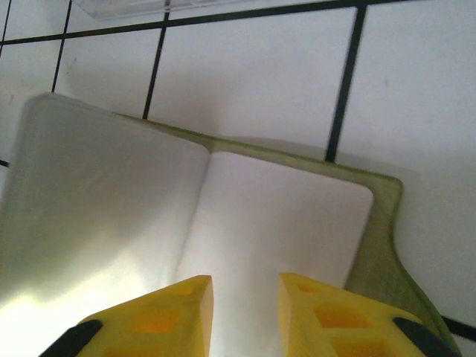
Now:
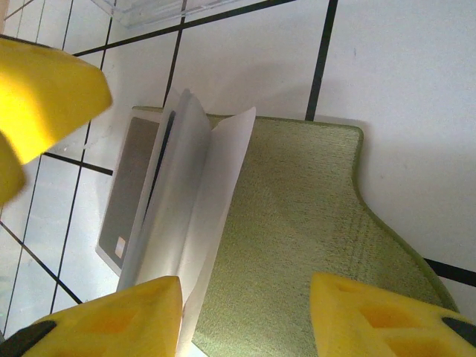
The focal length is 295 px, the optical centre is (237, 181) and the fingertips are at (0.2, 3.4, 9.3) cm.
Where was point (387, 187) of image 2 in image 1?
[428, 247]
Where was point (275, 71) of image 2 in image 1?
[285, 91]
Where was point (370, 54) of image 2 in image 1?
[406, 89]
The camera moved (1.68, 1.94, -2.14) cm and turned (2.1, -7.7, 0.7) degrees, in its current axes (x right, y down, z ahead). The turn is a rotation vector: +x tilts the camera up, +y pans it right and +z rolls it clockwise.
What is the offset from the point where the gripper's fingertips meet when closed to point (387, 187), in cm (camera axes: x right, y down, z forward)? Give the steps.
Same point in image 1: (428, 247)
Lens distortion: small
Without the rotation = (428, 247) rotated by (-2.1, 7.7, -0.7) degrees = (493, 263)
Shift in x = 493 − 387 = 106 px
Pixels from centre = 493 − 237 = 256 px
Depth = (focal length × move right − pixels from centre × move ahead) / shift = (295 × 1.68 − 256 × (-2.14)) / 106 = (495.6 − (-547.84)) / 106 = 1043.44 / 106 = 9.8 cm
Right of the camera = (x − centre x) × depth / focal length = (387 − 237) × 9.8 / 295 = 5.0 cm
Down from the camera = (y − centre y) × depth / focal length = (187 − 181) × 9.8 / 295 = 0.2 cm
From the fingertips = (right, down, depth) − fingertips = (5.0, 0.2, 9.8) − (0.2, 3.4, 9.3) = (4.8, -3.2, 0.5) cm
Is that point where the fingertips would close? no
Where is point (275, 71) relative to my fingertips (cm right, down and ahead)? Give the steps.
Same point in image 1: (285, 91)
Lens distortion: small
Without the rotation = (285, 91) rotated by (-2.1, 7.7, -0.7) degrees = (325, 99)
Shift in x = 325 − 275 = 50 px
Pixels from centre = 325 − 237 = 88 px
Depth = (focal length × move right − pixels from centre × move ahead) / shift = (295 × 1.68 − 88 × (-2.14)) / 50 = (495.6 − (-188.32)) / 50 = 683.92 / 50 = 13.7 cm
Right of the camera = (x − centre x) × depth / focal length = (275 − 237) × 13.7 / 295 = 1.8 cm
Down from the camera = (y − centre y) × depth / focal length = (71 − 181) × 13.7 / 295 = -5.1 cm
From the fingertips = (right, down, depth) − fingertips = (1.8, -5.1, 13.7) − (0.2, 3.4, 9.3) = (1.6, -8.5, 4.4) cm
Is that point where the fingertips would close? no
